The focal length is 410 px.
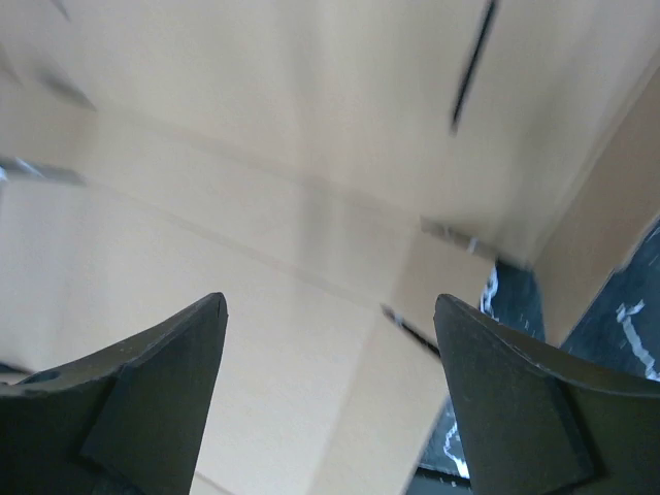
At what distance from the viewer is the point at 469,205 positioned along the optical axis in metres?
0.224

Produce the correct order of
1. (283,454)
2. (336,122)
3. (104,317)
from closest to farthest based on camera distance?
(336,122) < (283,454) < (104,317)

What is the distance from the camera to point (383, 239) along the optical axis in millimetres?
242

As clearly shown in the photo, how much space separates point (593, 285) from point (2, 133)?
0.432 meters

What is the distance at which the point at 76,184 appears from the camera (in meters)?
0.305

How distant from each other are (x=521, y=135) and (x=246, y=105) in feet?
0.528

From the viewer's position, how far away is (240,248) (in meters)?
0.270

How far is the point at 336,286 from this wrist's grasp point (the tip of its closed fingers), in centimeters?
10.6

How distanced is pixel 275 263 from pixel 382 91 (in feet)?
0.405

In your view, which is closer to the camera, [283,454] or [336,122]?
[336,122]

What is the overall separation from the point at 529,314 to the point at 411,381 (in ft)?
0.264

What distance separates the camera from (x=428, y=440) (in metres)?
0.253

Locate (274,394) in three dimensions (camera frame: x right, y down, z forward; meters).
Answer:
(-0.041, 0.100, 0.282)

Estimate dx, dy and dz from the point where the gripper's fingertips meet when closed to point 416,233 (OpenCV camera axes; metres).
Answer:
(0.049, -0.030, 0.086)

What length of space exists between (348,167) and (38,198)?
25.7cm

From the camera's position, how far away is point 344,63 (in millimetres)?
228

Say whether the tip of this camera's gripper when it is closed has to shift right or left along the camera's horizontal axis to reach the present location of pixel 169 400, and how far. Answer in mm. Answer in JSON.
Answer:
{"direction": "left", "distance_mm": 39}

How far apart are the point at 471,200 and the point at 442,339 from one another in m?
0.109

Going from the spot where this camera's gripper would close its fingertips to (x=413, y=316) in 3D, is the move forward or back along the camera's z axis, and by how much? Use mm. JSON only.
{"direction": "forward", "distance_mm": 95}

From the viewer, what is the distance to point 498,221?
221 millimetres

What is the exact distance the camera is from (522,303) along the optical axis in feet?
0.736

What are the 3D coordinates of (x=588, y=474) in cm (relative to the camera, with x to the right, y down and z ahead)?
(4.1, 3.6, 6.4)

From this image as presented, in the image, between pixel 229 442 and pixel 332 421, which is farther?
pixel 229 442

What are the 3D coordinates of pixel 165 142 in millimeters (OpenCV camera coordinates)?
(-115, -74, 274)

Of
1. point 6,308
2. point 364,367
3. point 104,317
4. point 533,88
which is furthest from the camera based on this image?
point 6,308

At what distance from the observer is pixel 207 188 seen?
269mm

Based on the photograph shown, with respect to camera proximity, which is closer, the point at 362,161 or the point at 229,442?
the point at 362,161
